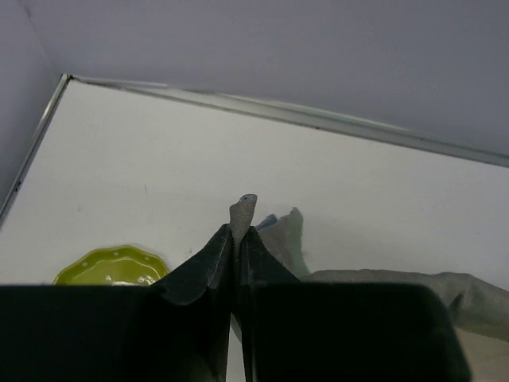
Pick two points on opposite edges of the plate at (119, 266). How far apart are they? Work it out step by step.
True span: about 13.4 cm
Opposite edges: (70, 265), (165, 265)
Span in the image = 165 - 70 = 95 px
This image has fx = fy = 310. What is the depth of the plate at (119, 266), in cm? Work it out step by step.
Distance = focal length * true span / span in the image = 310 * 13.4 / 95 = 43.7 cm
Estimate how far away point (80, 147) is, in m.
0.541
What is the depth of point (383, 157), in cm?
62.3
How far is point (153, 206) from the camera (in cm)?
51.8
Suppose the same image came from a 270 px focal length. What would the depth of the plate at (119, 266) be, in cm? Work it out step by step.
Distance = focal length * true span / span in the image = 270 * 13.4 / 95 = 38.1 cm
